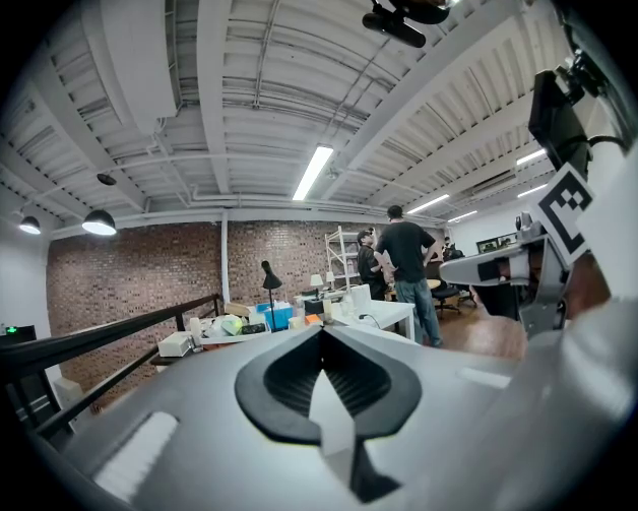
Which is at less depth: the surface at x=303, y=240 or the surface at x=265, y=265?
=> The surface at x=265, y=265
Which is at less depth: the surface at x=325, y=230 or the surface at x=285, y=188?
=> The surface at x=285, y=188
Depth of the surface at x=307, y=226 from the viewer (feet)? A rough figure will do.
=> About 11 ft
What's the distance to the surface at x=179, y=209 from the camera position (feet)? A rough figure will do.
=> About 8 ft
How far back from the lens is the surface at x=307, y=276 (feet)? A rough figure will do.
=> About 10 ft
